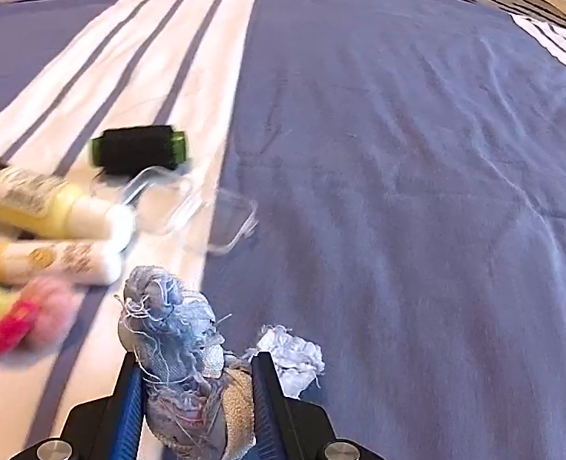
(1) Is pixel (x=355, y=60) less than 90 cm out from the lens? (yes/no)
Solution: Yes
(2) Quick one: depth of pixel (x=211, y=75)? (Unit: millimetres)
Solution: Approx. 359 mm
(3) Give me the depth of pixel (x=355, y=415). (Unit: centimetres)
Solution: Approx. 14.9 cm
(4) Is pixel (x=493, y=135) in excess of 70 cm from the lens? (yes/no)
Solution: No
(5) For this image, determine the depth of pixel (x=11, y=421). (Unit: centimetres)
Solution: Approx. 13.6 cm
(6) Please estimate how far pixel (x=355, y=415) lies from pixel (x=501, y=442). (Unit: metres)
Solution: Approx. 0.057 m
